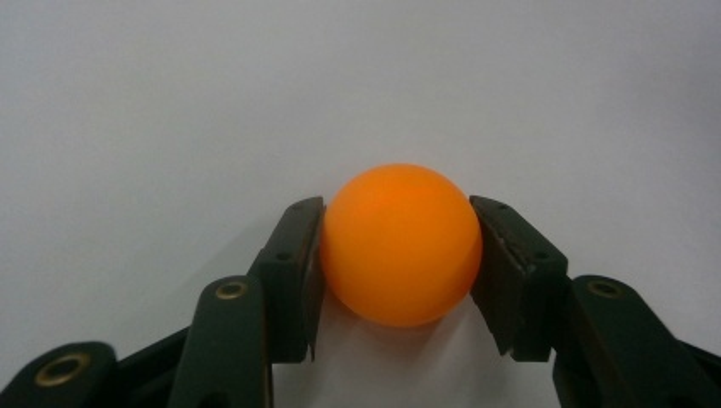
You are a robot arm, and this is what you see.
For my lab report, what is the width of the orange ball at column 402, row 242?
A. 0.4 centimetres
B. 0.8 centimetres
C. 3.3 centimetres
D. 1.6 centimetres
C
